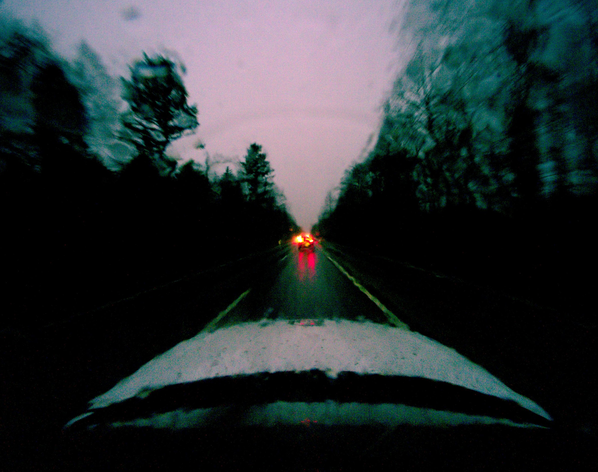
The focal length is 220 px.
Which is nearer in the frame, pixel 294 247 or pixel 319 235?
pixel 294 247

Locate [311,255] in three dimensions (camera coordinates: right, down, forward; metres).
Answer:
(0.87, 2.15, 23.45)

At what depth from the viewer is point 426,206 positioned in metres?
17.4

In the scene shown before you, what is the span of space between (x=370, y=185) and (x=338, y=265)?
2069cm

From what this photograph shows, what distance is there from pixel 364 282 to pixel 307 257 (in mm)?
16606

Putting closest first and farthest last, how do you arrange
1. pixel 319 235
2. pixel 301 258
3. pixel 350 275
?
1. pixel 350 275
2. pixel 301 258
3. pixel 319 235

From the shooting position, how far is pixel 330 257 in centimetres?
1631

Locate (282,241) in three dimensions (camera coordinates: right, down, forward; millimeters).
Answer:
(-4679, 1448, 49606)

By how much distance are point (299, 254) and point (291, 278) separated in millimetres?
15553

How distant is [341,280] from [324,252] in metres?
13.8

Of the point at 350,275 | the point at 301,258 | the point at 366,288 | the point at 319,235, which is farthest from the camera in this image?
the point at 319,235

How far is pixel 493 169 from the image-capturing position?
11.5 m

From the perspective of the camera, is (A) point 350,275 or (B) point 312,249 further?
(B) point 312,249

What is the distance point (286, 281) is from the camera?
7.57m

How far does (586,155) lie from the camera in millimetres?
7533

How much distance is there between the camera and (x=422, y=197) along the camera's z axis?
18320 millimetres

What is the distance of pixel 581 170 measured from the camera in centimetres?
779

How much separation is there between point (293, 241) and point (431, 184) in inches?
554

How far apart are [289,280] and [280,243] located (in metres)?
42.3

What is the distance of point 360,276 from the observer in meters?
8.65

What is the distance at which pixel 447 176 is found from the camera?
542 inches

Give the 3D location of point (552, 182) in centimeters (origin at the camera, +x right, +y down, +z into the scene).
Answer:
(1080, -224, 969)
